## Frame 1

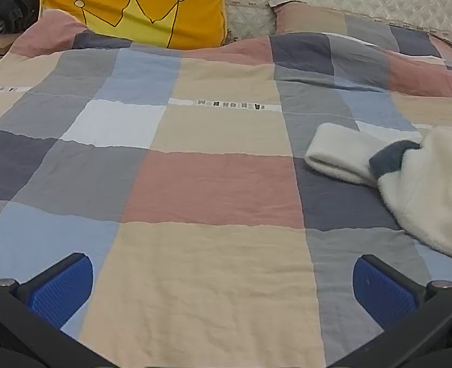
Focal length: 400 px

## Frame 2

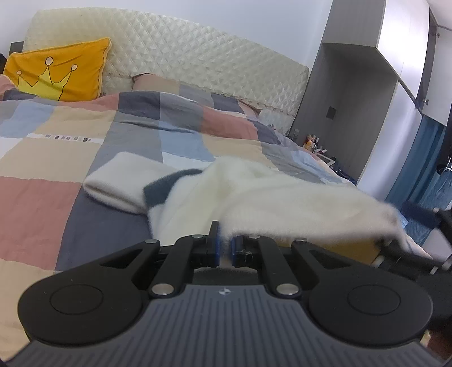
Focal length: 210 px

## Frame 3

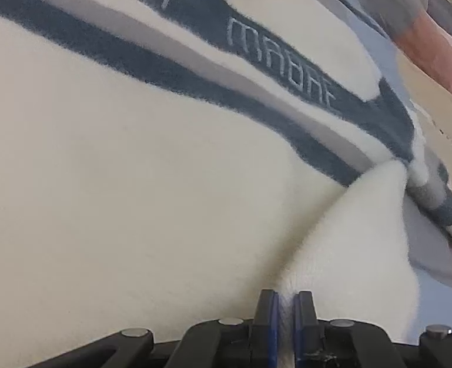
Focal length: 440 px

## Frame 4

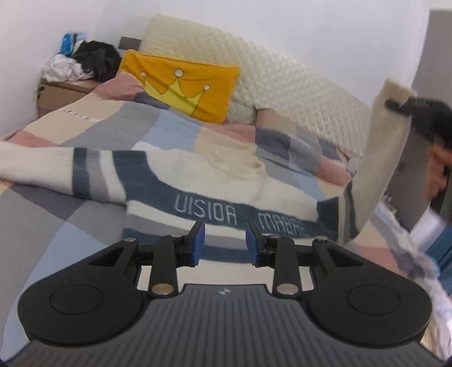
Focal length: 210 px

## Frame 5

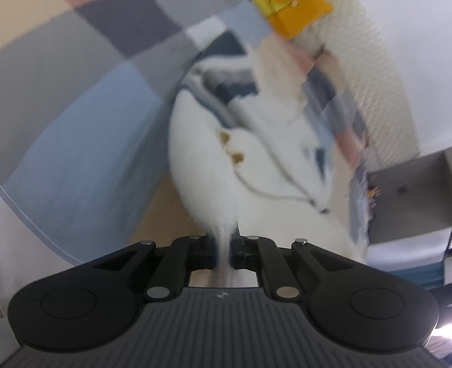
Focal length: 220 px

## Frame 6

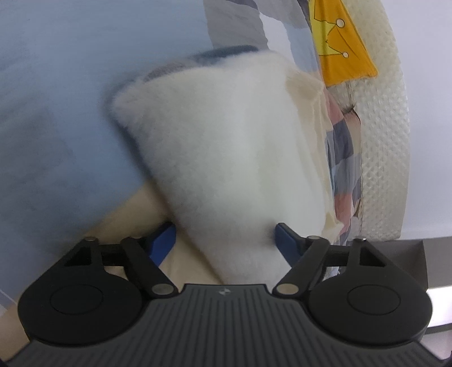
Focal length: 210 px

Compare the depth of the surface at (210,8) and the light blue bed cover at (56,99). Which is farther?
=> the surface at (210,8)
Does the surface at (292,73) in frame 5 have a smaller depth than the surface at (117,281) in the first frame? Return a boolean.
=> false
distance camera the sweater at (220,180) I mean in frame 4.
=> 0.531 m
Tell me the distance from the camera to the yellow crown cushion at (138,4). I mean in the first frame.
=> 1.131 m
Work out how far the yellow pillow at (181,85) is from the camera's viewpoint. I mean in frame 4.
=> 0.955 m
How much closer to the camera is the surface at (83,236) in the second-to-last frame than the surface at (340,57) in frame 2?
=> 0.959 m
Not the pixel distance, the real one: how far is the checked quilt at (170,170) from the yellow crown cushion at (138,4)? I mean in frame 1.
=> 0.764 m
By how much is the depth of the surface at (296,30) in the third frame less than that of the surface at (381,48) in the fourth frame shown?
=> 0.549 m
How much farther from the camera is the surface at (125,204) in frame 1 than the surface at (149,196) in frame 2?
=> 0.255 m
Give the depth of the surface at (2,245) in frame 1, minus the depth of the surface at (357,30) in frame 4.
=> -0.547 m
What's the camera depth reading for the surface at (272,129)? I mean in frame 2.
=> 0.974 m
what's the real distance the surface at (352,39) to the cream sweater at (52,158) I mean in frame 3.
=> 0.454 m
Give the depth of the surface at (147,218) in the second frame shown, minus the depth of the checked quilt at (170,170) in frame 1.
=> -0.327 m
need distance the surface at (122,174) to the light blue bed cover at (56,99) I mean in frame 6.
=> 0.060 m
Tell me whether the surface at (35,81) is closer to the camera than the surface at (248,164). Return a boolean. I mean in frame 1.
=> false
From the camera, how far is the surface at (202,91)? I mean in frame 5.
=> 0.363 m
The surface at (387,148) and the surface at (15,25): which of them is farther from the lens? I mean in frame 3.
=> the surface at (387,148)
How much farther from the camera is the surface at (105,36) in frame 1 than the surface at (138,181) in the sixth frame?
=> 0.922 m
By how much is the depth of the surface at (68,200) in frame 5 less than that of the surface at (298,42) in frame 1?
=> 0.842 m
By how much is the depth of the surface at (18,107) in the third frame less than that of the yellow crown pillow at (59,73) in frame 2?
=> 0.428 m
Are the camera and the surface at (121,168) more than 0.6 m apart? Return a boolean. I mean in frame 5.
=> false
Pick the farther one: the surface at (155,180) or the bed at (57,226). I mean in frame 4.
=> the surface at (155,180)
